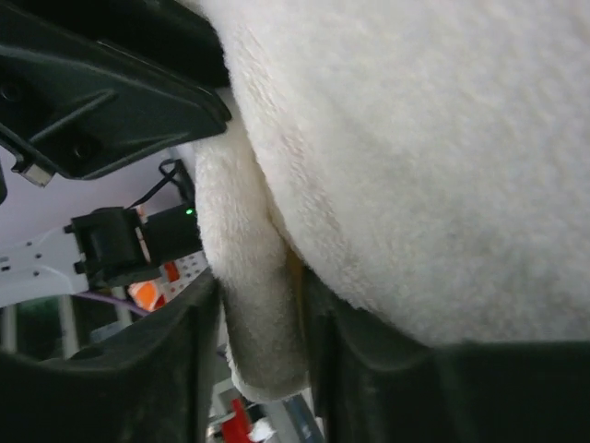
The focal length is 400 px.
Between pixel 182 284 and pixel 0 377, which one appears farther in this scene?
pixel 182 284

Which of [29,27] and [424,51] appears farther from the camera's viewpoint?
[29,27]

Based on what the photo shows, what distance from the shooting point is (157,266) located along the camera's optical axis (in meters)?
0.463

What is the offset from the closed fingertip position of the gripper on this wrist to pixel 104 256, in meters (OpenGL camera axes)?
(-0.195, -0.018, -0.276)

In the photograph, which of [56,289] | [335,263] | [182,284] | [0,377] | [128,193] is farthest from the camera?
[128,193]

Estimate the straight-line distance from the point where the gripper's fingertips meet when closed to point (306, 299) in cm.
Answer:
3.1

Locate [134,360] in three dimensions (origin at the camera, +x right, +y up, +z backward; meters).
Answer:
(-0.026, -0.022, -0.063)

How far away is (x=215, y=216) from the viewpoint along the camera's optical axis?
0.432 feet

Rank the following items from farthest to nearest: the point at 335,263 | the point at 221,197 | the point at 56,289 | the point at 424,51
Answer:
the point at 56,289, the point at 221,197, the point at 335,263, the point at 424,51

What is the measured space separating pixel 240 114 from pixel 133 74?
34 mm

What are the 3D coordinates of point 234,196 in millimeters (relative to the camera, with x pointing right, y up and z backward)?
(-20, 8, -129)

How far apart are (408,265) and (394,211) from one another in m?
0.012

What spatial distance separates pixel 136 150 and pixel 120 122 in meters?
0.011

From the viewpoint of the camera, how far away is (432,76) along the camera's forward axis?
0.217ft

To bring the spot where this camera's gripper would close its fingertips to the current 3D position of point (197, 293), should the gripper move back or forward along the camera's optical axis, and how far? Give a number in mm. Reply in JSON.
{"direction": "back", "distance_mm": 38}

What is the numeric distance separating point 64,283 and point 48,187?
0.333m

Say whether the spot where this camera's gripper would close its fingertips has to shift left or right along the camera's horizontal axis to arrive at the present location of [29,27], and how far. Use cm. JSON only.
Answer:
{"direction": "left", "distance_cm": 6.8}

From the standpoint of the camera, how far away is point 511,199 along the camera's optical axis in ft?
0.204

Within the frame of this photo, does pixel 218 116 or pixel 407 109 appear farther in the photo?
pixel 218 116

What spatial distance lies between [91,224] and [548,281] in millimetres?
455

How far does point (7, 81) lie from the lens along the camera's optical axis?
138 millimetres

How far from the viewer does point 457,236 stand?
0.074 meters

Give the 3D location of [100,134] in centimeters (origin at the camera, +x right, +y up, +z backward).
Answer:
(-7.4, 3.3, -14.9)

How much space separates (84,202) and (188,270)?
9.90 inches

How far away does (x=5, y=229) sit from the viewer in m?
0.674

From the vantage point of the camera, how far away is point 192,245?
486 millimetres

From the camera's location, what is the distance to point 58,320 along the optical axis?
221.7 centimetres
